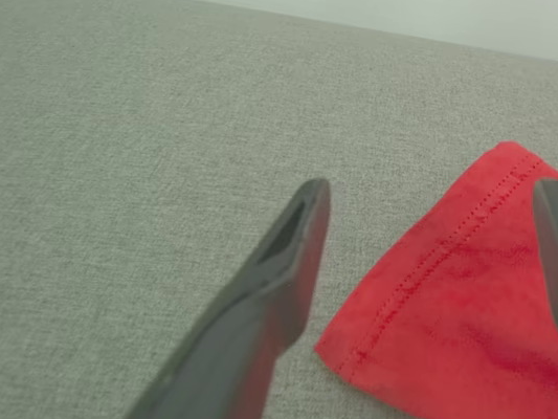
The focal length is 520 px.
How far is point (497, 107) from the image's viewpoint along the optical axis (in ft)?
0.970

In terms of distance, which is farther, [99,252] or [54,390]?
[99,252]

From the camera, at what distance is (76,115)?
0.938 feet

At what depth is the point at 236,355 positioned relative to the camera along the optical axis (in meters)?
0.075

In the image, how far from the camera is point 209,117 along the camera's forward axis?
0.281m

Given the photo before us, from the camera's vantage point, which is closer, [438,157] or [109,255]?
[109,255]

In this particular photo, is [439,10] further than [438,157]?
Yes

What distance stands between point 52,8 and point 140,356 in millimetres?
304

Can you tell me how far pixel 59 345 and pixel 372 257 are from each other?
11.0 cm

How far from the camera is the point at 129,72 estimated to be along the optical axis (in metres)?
0.318

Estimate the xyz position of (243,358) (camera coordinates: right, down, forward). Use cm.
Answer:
(-0.4, 2.0, 7.5)

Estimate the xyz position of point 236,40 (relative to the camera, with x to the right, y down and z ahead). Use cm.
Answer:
(-2.9, -11.5, 35.7)

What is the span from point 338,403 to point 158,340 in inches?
2.51

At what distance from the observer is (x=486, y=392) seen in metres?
0.165

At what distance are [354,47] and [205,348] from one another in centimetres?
31.8

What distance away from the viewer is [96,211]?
0.773 feet

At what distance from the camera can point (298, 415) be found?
17.5cm

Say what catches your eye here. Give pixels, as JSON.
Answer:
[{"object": "garment", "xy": [489, 303]}]
